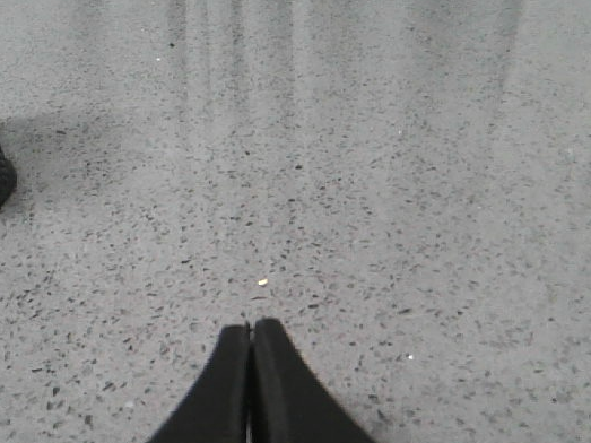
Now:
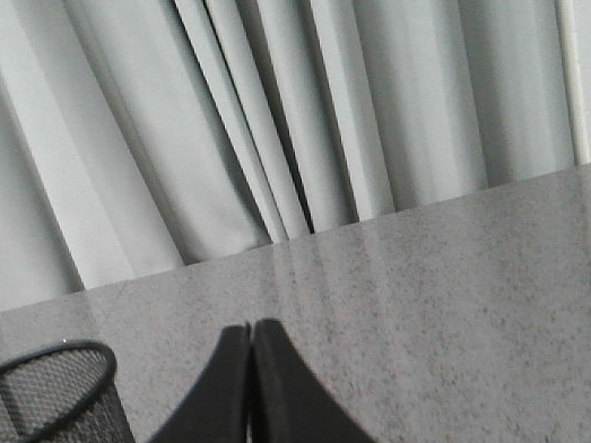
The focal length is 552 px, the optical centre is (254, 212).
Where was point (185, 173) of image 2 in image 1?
out of view
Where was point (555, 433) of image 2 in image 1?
[461, 131]
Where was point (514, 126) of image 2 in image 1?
out of view
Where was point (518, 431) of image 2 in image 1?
[423, 127]
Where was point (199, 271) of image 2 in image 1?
out of view
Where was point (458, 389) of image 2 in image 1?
[368, 91]
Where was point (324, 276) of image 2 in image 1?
out of view
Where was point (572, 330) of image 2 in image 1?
[498, 51]
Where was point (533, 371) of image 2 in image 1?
[450, 81]
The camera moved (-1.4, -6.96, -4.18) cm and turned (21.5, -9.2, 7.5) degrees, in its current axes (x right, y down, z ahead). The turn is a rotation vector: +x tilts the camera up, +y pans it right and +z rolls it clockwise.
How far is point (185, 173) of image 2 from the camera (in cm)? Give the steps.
Match in image 1: out of view, so can't triangulate
Depth by eye ≈ 70.6 cm
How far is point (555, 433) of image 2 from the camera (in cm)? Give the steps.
Match in image 1: (461, 131)
Lens distortion: small
Without the rotation = (461, 131) rotated by (-21.5, 9.2, -7.5) degrees = (572, 307)
Disparity in y = 307 - 433 = -126 px
Pixels from centre = 307 - 212 = 95 px
Depth = (focal length * move down - pixels from centre * move ahead) / disparity = (552 * (-6.96) - 95 * (-4.18)) / (-126) = (-3841.92 - (-397.1)) / (-126) = -3444.82 / (-126) = 27.3 cm
